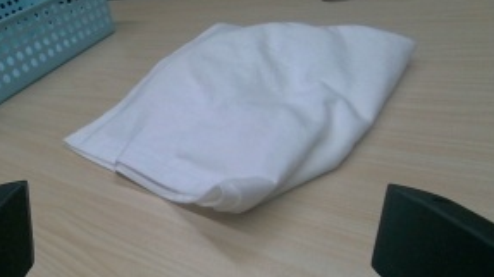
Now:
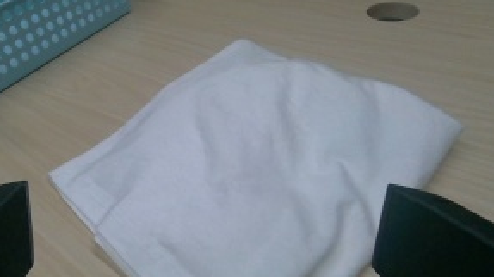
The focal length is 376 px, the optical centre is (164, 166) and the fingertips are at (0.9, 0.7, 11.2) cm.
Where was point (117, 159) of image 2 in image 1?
[126, 114]
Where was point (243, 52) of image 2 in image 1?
[221, 29]
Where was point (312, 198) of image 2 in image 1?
[302, 104]
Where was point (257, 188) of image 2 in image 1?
[253, 102]
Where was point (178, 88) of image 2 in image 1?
[171, 59]
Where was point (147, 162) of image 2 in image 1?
[154, 107]
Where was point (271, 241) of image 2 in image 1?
[273, 131]
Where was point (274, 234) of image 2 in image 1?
[275, 126]
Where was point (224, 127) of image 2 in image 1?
[217, 70]
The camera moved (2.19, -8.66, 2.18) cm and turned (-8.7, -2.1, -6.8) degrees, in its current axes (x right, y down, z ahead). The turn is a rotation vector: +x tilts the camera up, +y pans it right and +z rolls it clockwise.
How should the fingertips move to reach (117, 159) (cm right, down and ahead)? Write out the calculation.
Same point in image 1: (126, 114)
Lens distortion: small
Without the rotation = (126, 114) rotated by (8.7, 2.1, 6.8) degrees = (149, 51)
Parallax in y = 51 - 159 = -108 px
Pixels from centre = 51 - 166 = -115 px
Depth = (focal length * move down - pixels from centre * move ahead) / parallax = (376 * (-8.66) - (-115) * 2.18) / (-108) = (-3256.16 - (-250.7)) / (-108) = -3005.46 / (-108) = 27.8 cm
Right of the camera = (x - centre x) * depth / focal length = (117 - 164) * 27.8 / 376 = -3.5 cm
Down from the camera = (y - centre y) * depth / focal length = (159 - 166) * 27.8 / 376 = -0.5 cm
Offset = (right, down, depth) - fingertips = (-3.5, -0.5, 27.8) - (0.9, 0.7, 11.2) = (-4.4, -1.2, 16.6) cm
Between the fingers? no
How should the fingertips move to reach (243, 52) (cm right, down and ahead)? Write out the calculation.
Same point in image 1: (221, 29)
Lens distortion: small
Without the rotation = (221, 29) rotated by (8.7, 2.1, 6.8) degrees = (260, -32)
Parallax in y = -32 - 52 = -84 px
Pixels from centre = -32 - 166 = -198 px
Depth = (focal length * move down - pixels from centre * move ahead) / parallax = (376 * (-8.66) - (-198) * 2.18) / (-84) = (-3256.16 - (-431.64)) / (-84) = -2824.52 / (-84) = 33.6 cm
Right of the camera = (x - centre x) * depth / focal length = (243 - 164) * 33.6 / 376 = 7.1 cm
Down from the camera = (y - centre y) * depth / focal length = (52 - 166) * 33.6 / 376 = -10.2 cm
Offset = (right, down, depth) - fingertips = (7.1, -10.2, 33.6) - (0.9, 0.7, 11.2) = (6.2, -10.9, 22.4) cm
Between the fingers? no
